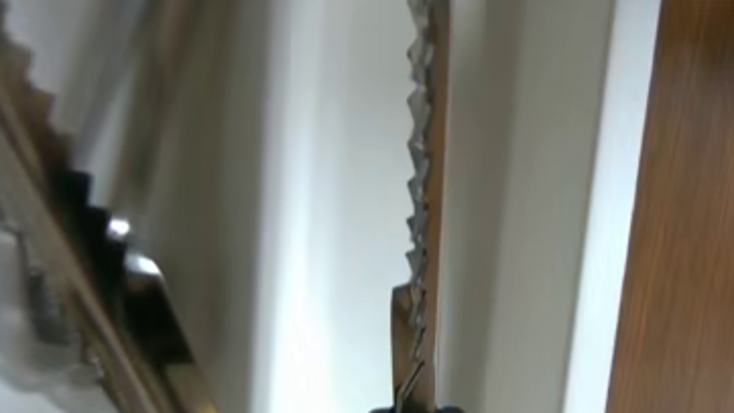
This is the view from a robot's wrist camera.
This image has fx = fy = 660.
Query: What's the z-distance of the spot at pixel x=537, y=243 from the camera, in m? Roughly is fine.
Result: 0.23 m
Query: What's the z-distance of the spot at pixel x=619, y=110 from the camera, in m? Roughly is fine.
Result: 0.20 m
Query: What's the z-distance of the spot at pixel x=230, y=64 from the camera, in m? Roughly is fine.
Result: 0.22 m
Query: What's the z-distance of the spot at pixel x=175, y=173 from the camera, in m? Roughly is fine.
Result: 0.22 m
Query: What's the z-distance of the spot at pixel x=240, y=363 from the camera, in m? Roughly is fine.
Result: 0.24 m
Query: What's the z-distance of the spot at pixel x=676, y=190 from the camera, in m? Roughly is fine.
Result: 0.26 m
